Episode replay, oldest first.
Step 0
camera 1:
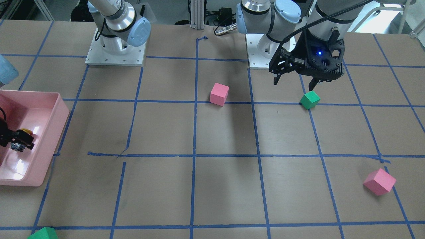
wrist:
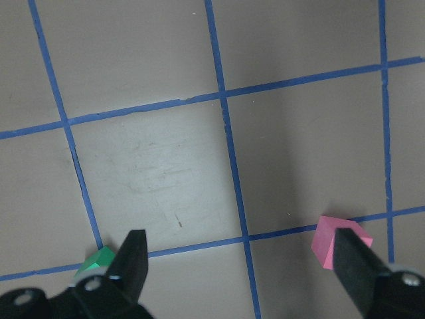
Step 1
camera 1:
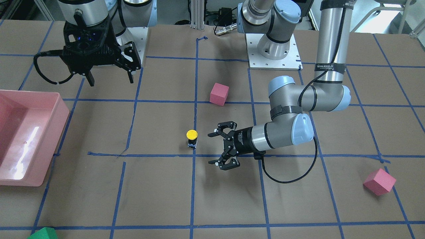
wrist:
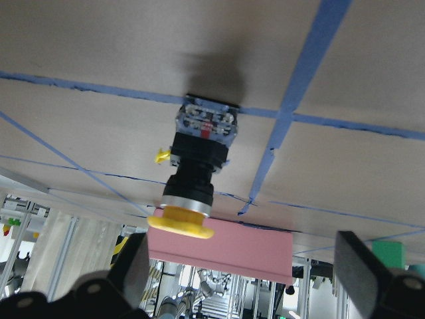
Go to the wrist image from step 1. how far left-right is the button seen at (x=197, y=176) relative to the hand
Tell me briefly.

Probably 2.4 cm left.

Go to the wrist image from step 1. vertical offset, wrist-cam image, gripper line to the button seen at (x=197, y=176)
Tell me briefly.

That's 2.5 cm up, gripper frame.

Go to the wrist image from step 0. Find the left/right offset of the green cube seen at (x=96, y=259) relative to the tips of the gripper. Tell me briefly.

Roughly 20.4 cm left for the green cube seen at (x=96, y=259).

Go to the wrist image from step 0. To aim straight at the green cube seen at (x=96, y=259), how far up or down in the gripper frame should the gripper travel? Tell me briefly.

18.0 cm down in the tool frame.

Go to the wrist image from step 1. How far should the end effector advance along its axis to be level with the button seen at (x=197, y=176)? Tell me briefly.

Estimated 2.1 cm.

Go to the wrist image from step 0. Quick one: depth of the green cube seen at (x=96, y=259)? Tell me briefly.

Approximately 47.6 cm.

